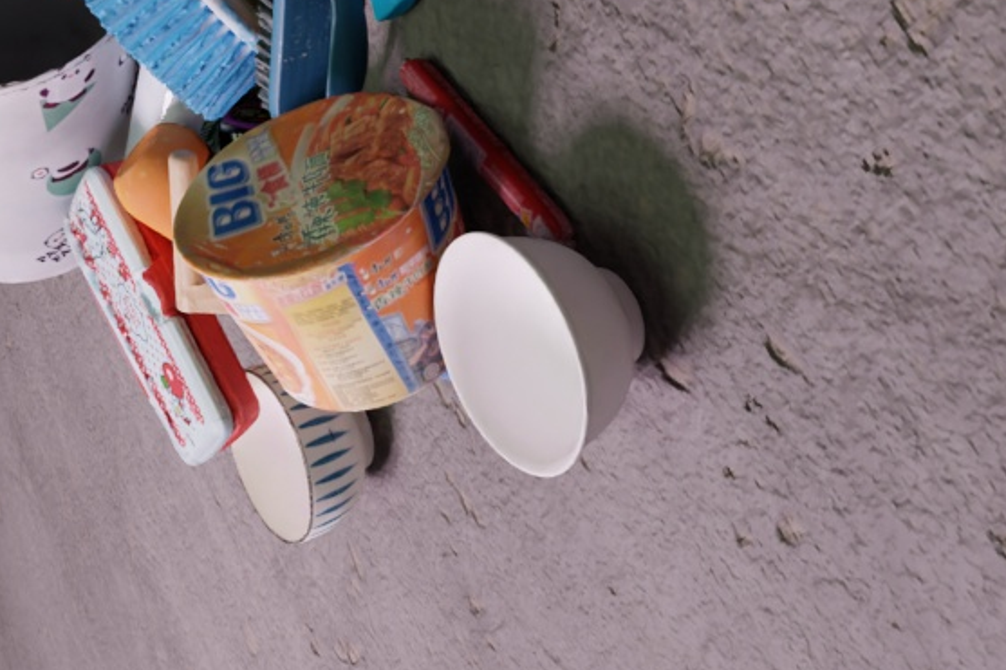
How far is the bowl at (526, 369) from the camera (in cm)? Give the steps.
Endpoints: (538, 238), (538, 478)
Actual size ~ 11.3 cm
Apparent size = 478 - 238 = 240 px
Focal length ~ 1660 px
Depth = focal length * actual size / apparent size = 1660 * 11.3 / 240 = 78.2 cm
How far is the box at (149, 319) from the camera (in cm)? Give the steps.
Endpoints: (84, 173), (230, 444)
Actual size ~ 20.1 cm
Apparent size = sqrt((230 - 84)**2 + (444 - 173)**2) = 308 px
Depth = focal length * actual size / apparent size = 1660 * 20.1 / 308 = 108.3 cm
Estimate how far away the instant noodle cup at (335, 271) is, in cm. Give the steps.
Endpoints: (329, 97), (329, 411)
Actual size ~ 16.5 cm
Apparent size = 411 - 97 = 314 px
Depth = focal length * actual size / apparent size = 1660 * 16.5 / 314 = 87.2 cm
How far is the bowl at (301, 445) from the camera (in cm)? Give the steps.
Endpoints: (231, 443), (357, 493)
Actual size ~ 8.8 cm
Apparent size = sqrt((357 - 231)**2 + (493 - 443)**2) = 136 px
Depth = focal length * actual size / apparent size = 1660 * 8.8 / 136 = 107.4 cm
